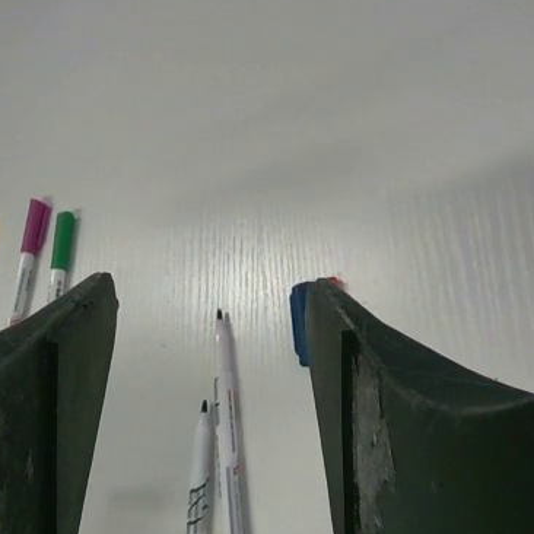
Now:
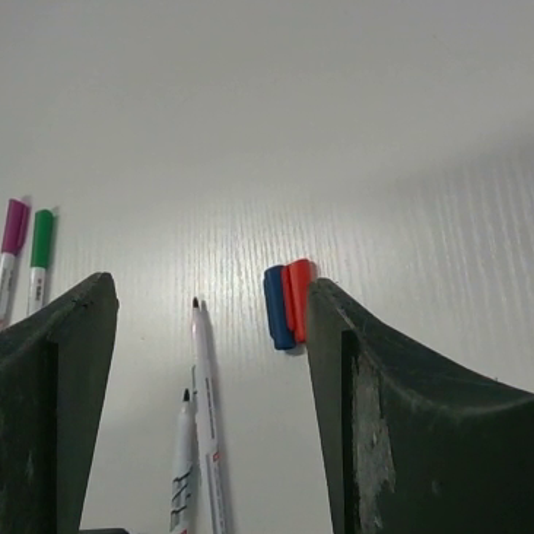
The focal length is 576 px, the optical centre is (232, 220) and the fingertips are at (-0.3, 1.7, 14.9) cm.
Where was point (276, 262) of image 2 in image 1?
[303, 278]
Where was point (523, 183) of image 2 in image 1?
out of view
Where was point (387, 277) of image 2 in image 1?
[417, 298]
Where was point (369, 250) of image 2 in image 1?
[398, 270]
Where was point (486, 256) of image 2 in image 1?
[517, 283]
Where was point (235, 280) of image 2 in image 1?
[260, 294]
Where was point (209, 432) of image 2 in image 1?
[230, 445]
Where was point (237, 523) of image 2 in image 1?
out of view
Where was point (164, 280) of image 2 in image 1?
[186, 290]
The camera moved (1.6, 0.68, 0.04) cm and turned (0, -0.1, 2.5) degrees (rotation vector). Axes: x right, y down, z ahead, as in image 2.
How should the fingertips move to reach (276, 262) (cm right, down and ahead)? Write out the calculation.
Same point in image 1: (303, 278)
Lens distortion: small
Corrected for the turn = (303, 278) rotated by (0, 0.1, -2.5) degrees = (306, 275)
Parallax in x = 306 - 276 = 30 px
Pixels from centre = 306 - 232 = 74 px
Depth = (focal length * move right - pixels from centre * move ahead) / parallax = (576 * 1.6 - 74 * 0.04) / 30 = (921.6 - 2.96) / 30 = 918.64 / 30 = 30.6 cm
Right of the camera = (x - centre x) * depth / focal length = (276 - 232) * 30.6 / 576 = 2.3 cm
Down from the camera = (y - centre y) * depth / focal length = (262 - 220) * 30.6 / 576 = 2.2 cm
Offset = (right, down, depth) - fingertips = (2.3, 2.2, 30.6) - (-0.3, 1.7, 14.9) = (2.6, 0.5, 15.7) cm
Between the fingers? no
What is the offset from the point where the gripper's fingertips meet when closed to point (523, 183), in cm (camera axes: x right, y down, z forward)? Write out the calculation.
Same point in image 1: out of view, so can't triangulate
Depth by eye ~ 25.4 cm
Right of the camera = (x - centre x) * depth / focal length = (523 - 232) * 25.4 / 576 = 12.8 cm
Down from the camera = (y - centre y) * depth / focal length = (183 - 220) * 25.4 / 576 = -1.6 cm
Offset = (right, down, depth) - fingertips = (12.8, -1.6, 25.4) - (-0.3, 1.7, 14.9) = (13.1, -3.3, 10.5) cm
Between the fingers? no
